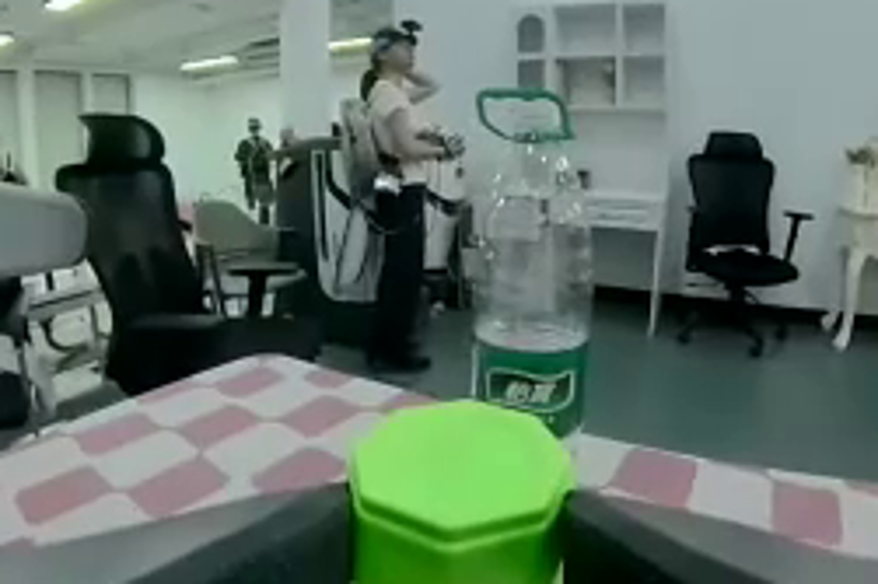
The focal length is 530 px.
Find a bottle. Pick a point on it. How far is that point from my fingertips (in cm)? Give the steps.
Where the fingertips would meet: at (427, 487), depth ≈ 10.7 cm
Bottle: at (529, 278), depth ≈ 35.2 cm
Forward = object depth - fingertip depth = 35.2 - 10.7 = 24.5 cm
Right of the fingertips ≈ 5.4 cm
Down from the fingertips ≈ -2.7 cm
Straight-line distance = sqrt(forward^2 + right^2 + down^2) = sqrt(24.5^2 + 5.4^2 + (-2.7)^2) = 25.2 cm
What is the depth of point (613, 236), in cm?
330.7
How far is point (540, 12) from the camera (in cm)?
311.5
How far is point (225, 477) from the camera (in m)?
0.439
